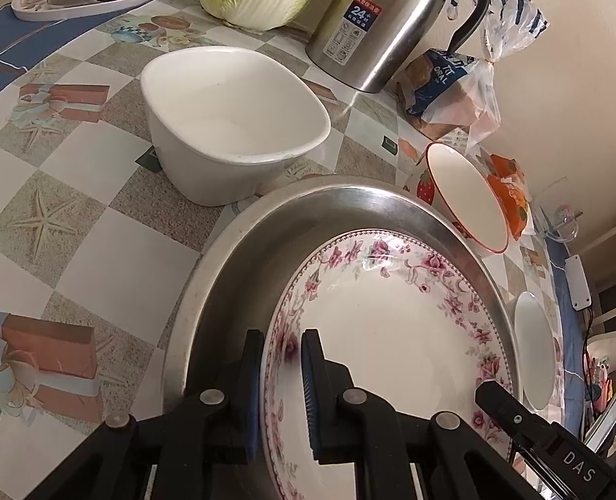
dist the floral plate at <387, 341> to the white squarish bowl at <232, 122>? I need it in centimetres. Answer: 19.8 cm
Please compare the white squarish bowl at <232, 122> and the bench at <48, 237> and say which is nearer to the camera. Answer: The bench
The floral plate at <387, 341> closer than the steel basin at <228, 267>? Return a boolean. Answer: False
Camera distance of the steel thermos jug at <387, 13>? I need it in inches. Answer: 10.6 in
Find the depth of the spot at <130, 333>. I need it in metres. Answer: 0.133 m
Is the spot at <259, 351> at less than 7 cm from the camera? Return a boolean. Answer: False
